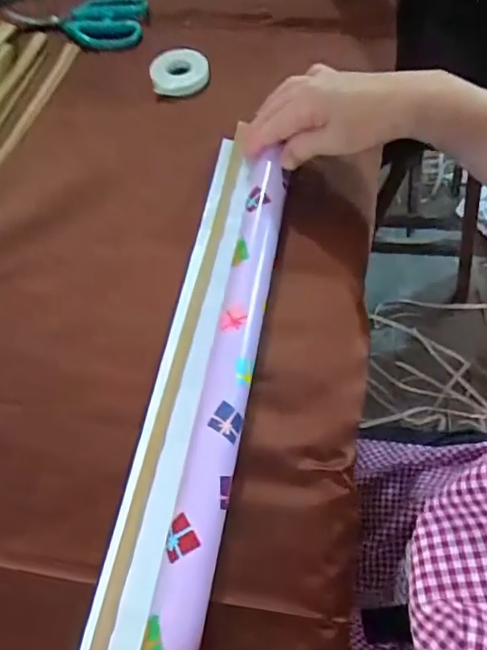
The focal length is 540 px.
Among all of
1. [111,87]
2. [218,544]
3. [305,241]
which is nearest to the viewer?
[218,544]

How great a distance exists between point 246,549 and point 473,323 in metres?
1.116

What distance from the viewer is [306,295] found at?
0.422m

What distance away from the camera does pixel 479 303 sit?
1.299 metres

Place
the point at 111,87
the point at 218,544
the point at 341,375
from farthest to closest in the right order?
the point at 111,87, the point at 341,375, the point at 218,544

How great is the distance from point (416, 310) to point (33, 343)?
106.6cm

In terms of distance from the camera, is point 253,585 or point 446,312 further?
point 446,312

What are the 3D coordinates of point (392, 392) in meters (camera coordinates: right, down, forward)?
(0.331, 0.149, 1.188)

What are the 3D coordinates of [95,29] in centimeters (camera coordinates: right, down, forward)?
(-16.4, -32.7, 60.3)

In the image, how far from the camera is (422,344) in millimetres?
1254

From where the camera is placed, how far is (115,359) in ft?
1.340

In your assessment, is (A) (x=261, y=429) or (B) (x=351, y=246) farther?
(B) (x=351, y=246)

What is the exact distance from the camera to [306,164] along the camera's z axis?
1.475 feet

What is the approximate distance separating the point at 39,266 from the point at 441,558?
0.376 m

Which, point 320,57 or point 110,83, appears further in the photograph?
point 320,57

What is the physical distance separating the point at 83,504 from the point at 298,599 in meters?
0.148

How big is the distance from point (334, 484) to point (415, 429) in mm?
863

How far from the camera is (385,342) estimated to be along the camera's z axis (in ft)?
4.111

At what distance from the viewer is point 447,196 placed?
1.404m

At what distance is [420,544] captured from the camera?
265 mm

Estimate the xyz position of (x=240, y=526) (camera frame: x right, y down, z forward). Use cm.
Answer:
(-0.2, 12.2, 32.1)

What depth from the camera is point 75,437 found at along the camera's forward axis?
0.368 meters

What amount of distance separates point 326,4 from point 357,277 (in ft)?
1.454
